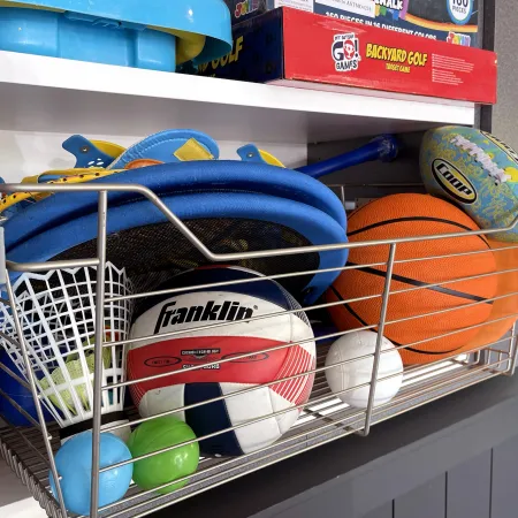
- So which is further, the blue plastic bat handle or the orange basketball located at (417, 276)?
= blue plastic bat handle
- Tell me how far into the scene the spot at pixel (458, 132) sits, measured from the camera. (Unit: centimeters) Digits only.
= 119.2
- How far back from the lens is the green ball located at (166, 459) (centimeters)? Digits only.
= 85.7
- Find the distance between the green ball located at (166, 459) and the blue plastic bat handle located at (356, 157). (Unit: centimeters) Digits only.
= 64.8
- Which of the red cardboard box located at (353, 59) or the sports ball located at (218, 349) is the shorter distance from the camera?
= sports ball
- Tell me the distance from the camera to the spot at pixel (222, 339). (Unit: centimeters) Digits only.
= 91.5
